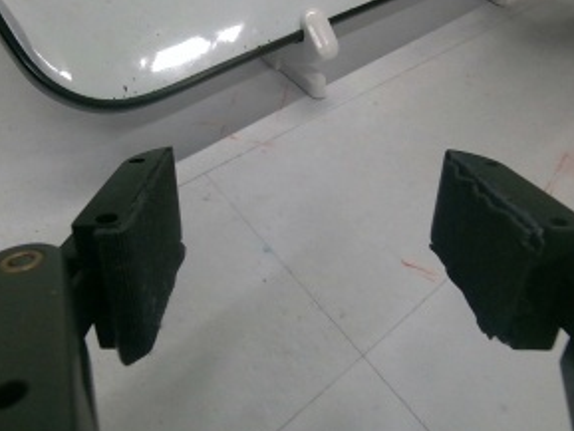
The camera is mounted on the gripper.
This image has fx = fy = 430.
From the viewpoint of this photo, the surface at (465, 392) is 140 mm away.
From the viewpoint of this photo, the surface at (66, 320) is 62 mm away.
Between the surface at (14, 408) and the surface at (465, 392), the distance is 133 mm.
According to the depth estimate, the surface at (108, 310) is 80 mm from the camera.
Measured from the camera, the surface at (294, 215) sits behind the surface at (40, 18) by 35 mm.
